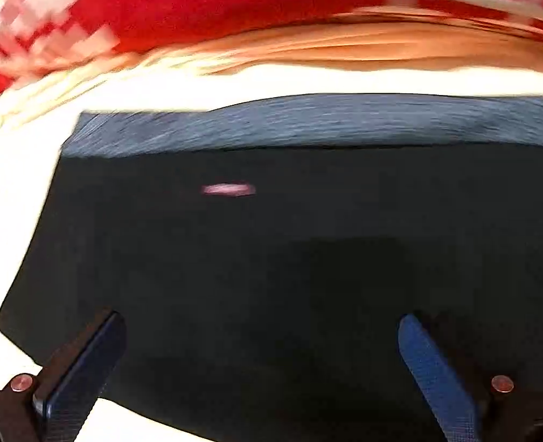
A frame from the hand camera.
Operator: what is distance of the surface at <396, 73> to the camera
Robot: 8.1 inches
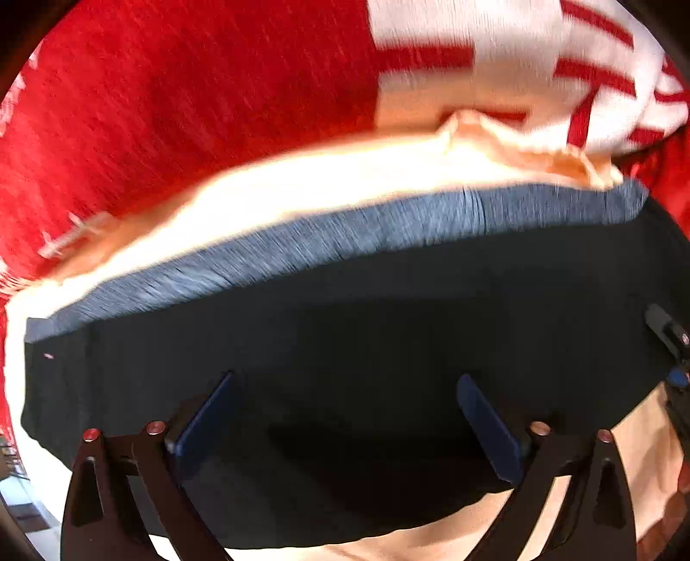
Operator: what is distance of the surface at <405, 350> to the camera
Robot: 5.8 inches
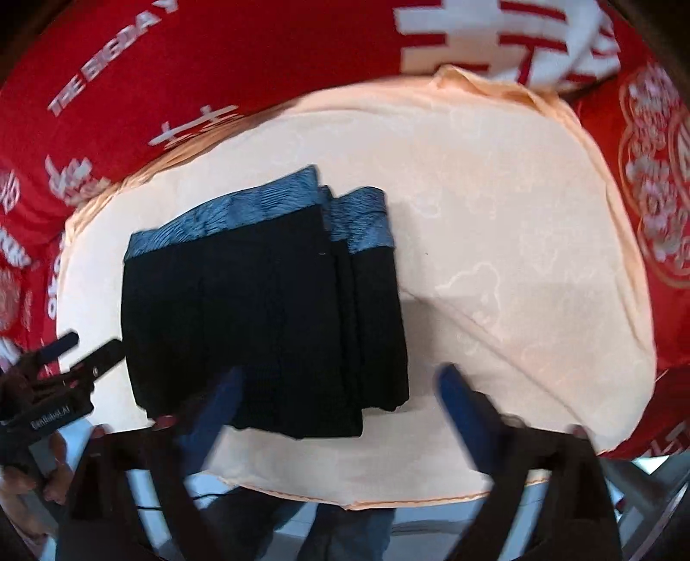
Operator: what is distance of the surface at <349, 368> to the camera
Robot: 6.2 inches
